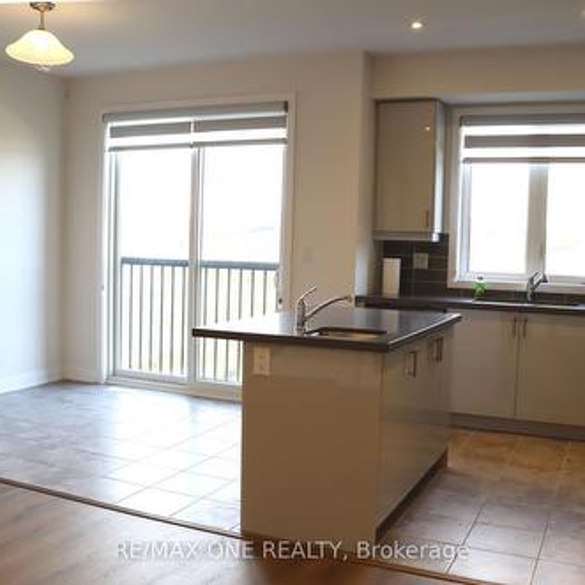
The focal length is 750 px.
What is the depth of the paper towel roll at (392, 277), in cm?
567.2
